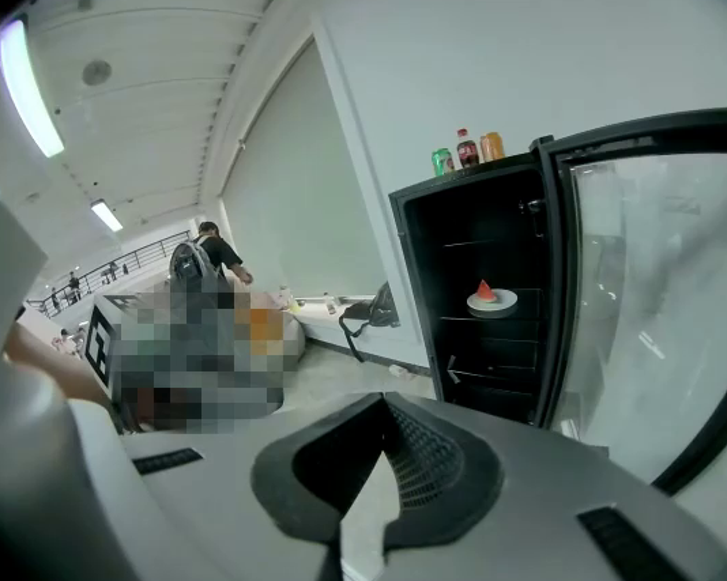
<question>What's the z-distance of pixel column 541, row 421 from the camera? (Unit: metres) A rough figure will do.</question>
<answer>Estimated at 0.4 m.</answer>
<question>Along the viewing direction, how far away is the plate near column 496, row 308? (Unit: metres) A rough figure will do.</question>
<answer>The plate near column 496, row 308 sits about 0.5 m away.</answer>
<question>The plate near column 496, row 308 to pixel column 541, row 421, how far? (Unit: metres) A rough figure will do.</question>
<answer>0.4 m or so.</answer>
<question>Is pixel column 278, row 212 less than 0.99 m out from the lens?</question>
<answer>no</answer>
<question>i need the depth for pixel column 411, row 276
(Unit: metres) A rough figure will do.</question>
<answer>Estimated at 0.6 m.</answer>
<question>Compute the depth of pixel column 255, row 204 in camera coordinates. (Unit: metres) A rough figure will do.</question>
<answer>Close to 2.2 m.</answer>
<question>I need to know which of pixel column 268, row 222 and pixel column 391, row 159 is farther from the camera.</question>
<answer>Pixel column 268, row 222 is further.</answer>
